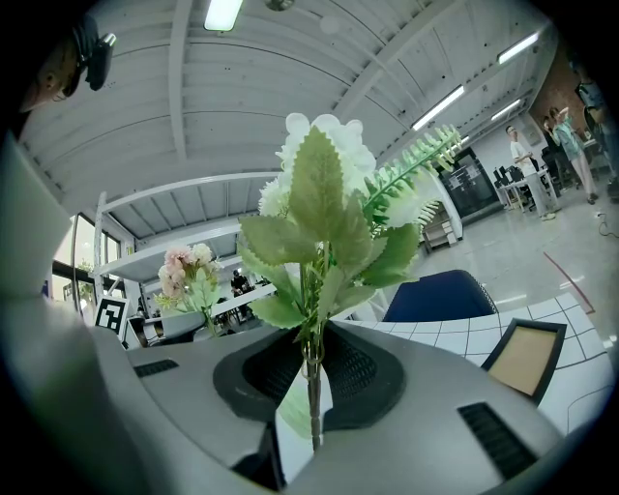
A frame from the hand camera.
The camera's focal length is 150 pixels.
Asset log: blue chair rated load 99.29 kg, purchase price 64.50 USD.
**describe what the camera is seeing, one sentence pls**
A wide fisheye view of an indoor workspace with a stem of green leaves and white flowers up close, a second bunch of flowers and a white tiled table behind it, and people standing at the upper right.

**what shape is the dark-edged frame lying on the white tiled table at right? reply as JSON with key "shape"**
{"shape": "rectangular"}

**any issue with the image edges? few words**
Dark fisheye vignetting at the corners

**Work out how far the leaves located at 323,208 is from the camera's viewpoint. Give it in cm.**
around 7.5 cm

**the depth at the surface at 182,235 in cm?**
around 116.4 cm

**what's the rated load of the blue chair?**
99.29 kg

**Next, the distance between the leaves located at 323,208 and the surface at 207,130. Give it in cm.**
around 217.7 cm

